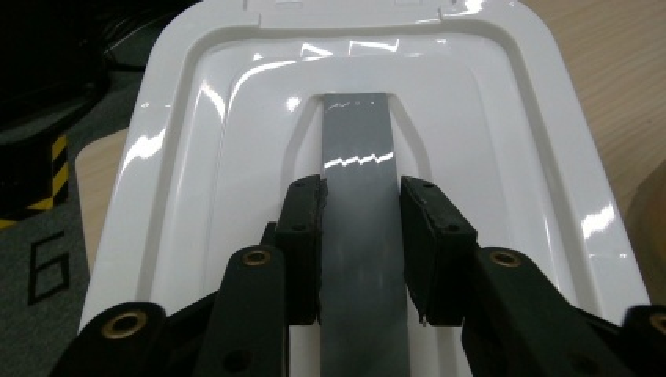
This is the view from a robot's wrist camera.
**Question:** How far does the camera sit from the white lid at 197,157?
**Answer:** 11.4 centimetres

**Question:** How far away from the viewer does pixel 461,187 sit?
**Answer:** 10.4 centimetres

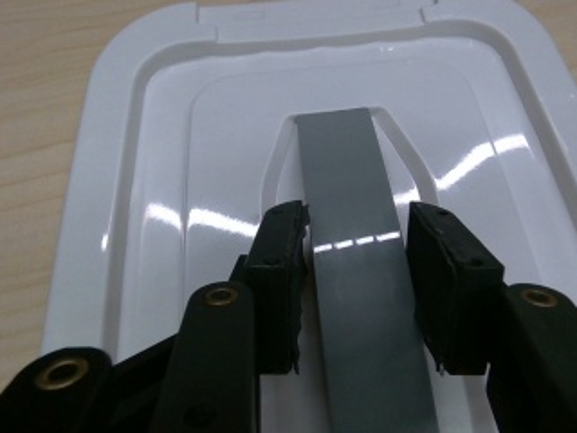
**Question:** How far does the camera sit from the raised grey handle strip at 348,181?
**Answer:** 10.3 centimetres

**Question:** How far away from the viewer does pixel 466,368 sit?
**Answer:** 7.4 centimetres

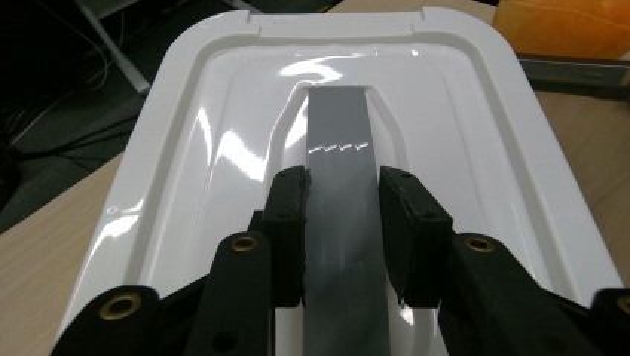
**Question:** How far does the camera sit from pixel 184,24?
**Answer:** 196.6 centimetres

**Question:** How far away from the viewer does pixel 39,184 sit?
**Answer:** 134.0 centimetres

